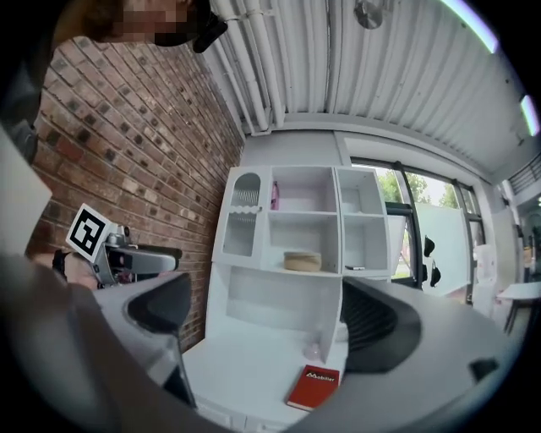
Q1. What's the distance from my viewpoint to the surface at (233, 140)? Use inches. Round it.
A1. ~43 in

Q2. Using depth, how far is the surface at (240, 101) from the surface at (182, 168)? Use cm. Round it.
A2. ~76 cm

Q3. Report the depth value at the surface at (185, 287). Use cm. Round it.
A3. ~7 cm

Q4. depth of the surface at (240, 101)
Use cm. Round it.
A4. ~82 cm

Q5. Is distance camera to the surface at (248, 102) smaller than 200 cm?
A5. Yes

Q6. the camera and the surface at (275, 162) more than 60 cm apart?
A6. Yes

